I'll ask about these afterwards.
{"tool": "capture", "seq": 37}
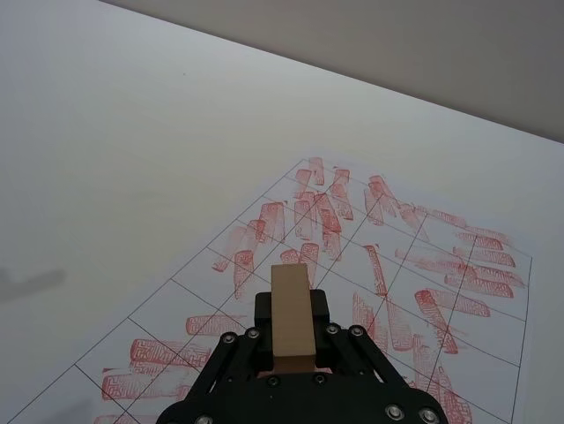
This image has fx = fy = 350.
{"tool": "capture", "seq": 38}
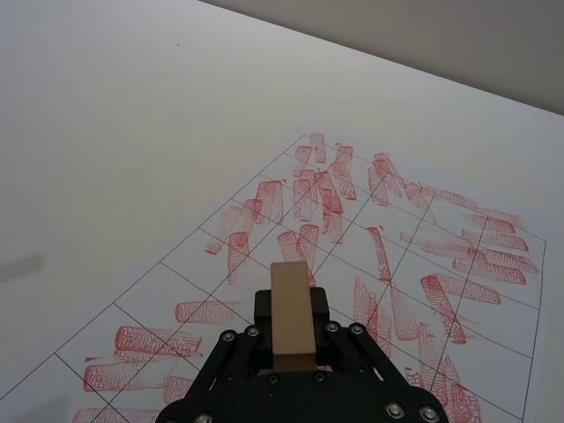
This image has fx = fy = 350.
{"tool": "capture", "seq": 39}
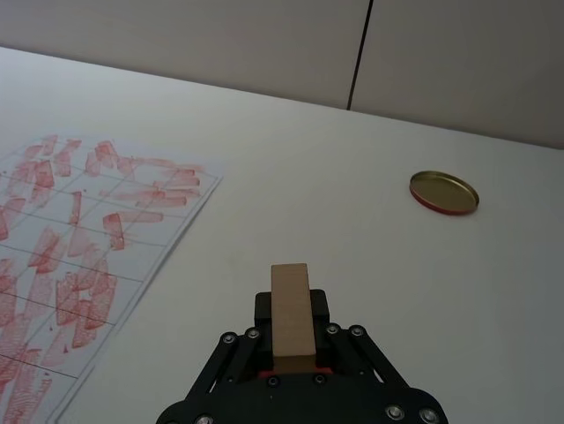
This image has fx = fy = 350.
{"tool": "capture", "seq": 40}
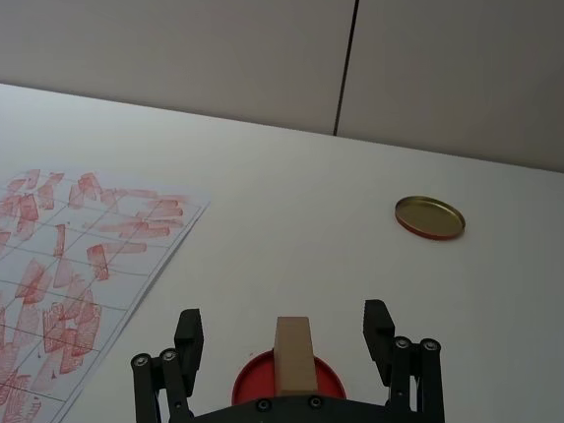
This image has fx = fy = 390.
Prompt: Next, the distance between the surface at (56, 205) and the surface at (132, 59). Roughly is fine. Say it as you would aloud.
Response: Two hundred sixty-six millimetres

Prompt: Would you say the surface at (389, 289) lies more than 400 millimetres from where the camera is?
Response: Nope

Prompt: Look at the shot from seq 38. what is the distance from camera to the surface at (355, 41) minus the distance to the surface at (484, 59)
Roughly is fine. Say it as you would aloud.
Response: Sixty-two millimetres

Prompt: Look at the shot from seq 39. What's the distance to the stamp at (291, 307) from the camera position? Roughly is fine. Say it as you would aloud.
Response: One hundred fifty-four millimetres

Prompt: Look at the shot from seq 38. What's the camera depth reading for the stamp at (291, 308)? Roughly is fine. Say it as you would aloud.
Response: One hundred fifty-two millimetres

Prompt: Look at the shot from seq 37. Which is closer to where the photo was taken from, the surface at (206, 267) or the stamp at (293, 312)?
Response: The stamp at (293, 312)

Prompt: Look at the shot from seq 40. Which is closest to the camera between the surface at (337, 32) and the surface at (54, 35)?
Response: The surface at (337, 32)

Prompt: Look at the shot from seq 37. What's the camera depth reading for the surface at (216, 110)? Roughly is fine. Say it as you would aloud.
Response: Three hundred sixty-eight millimetres

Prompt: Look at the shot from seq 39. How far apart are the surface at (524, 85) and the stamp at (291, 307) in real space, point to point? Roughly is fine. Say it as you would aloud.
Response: Four hundred twenty-three millimetres

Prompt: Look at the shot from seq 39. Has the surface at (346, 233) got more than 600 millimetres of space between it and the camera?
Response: Nope

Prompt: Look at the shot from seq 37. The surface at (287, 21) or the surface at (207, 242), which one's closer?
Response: The surface at (207, 242)

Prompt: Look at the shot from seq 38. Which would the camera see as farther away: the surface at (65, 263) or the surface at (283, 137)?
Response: The surface at (283, 137)

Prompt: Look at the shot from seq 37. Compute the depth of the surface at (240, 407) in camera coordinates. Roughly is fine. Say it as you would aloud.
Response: One hundred six millimetres

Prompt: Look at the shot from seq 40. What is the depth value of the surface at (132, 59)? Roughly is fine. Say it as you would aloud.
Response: Five hundred eighteen millimetres

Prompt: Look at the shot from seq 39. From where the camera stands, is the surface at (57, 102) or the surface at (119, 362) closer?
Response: The surface at (119, 362)

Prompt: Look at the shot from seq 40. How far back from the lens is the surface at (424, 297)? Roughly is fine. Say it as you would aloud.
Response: Two hundred ninety-two millimetres

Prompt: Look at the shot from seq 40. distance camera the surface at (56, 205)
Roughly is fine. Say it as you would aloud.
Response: Three hundred forty-two millimetres

